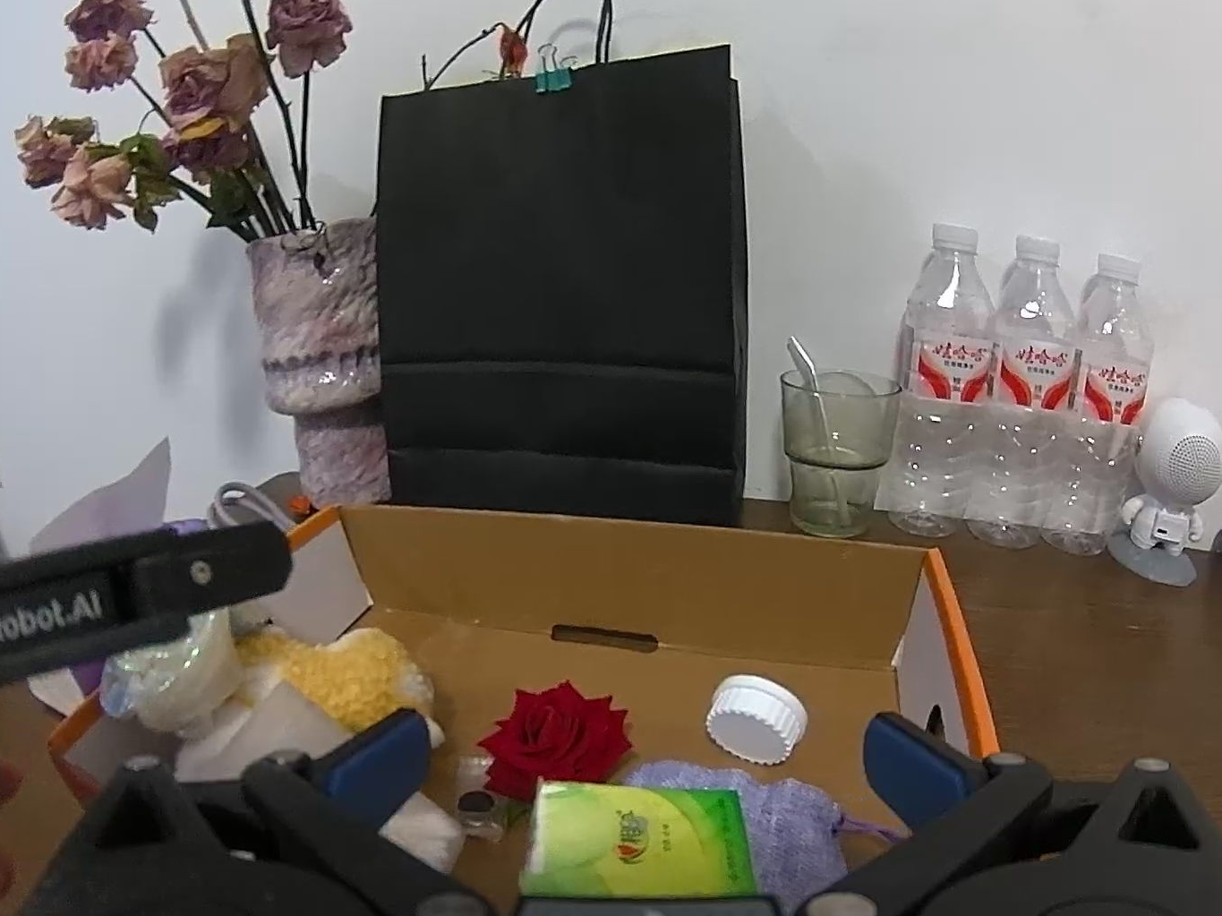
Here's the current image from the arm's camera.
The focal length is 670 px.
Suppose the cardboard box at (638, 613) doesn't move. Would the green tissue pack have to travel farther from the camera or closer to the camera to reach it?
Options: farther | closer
farther
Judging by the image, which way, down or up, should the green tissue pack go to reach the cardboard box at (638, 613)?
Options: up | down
up
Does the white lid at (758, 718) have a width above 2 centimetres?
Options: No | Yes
Yes
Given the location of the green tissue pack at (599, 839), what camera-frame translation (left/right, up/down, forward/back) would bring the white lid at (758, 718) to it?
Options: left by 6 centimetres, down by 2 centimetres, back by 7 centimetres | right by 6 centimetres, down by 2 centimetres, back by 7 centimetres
left by 6 centimetres, down by 2 centimetres, back by 7 centimetres
